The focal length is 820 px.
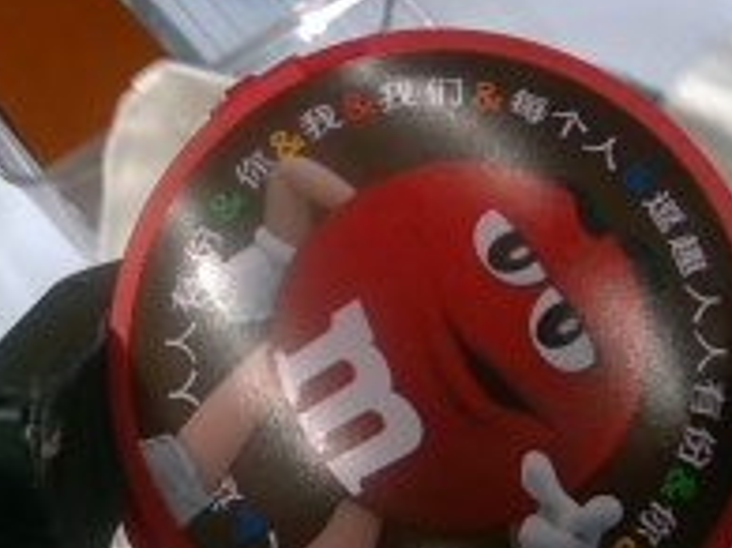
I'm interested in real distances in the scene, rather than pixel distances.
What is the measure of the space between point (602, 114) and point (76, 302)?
0.193ft

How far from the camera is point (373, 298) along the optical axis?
3.25 inches

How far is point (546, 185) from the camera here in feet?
0.273

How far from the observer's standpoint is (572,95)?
0.274ft

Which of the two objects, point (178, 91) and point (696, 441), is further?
point (178, 91)

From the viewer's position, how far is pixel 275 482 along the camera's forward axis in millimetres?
81

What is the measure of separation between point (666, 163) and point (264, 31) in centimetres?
24.5

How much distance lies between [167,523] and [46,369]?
0.021 m

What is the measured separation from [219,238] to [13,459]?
2.9 cm

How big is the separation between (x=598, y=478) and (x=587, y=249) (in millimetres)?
23

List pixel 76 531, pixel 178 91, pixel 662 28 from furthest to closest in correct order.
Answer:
pixel 662 28
pixel 178 91
pixel 76 531

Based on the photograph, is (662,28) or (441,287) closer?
(441,287)

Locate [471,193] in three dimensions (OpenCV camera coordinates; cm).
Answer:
(1.1, -0.8, 8.3)

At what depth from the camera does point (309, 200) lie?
84 millimetres

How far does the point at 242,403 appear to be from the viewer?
0.082m

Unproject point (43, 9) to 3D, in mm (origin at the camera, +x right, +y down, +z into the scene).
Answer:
(-94, -77, 234)

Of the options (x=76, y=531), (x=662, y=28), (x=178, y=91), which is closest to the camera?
(x=76, y=531)

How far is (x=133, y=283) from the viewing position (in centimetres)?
8.3

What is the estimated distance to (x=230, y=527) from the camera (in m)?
0.081

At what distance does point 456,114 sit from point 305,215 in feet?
0.061

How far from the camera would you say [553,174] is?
0.273 feet

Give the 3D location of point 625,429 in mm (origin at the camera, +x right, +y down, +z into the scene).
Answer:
(26, 15, 81)

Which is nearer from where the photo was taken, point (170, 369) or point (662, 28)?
point (170, 369)
